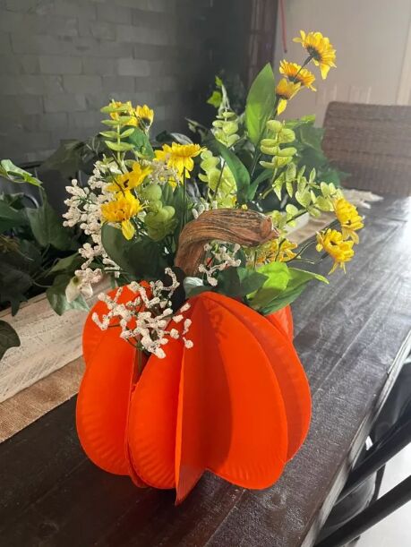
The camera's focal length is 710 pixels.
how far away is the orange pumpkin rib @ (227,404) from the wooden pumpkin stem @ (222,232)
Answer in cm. ~20.6 cm
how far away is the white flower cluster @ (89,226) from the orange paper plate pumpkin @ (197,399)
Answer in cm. ~21.5 cm
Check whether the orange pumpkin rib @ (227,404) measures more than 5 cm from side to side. Yep
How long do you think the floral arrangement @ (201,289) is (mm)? ~509 mm
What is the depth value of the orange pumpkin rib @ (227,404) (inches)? ~30.0 in
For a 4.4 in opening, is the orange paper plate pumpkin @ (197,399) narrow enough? Nope
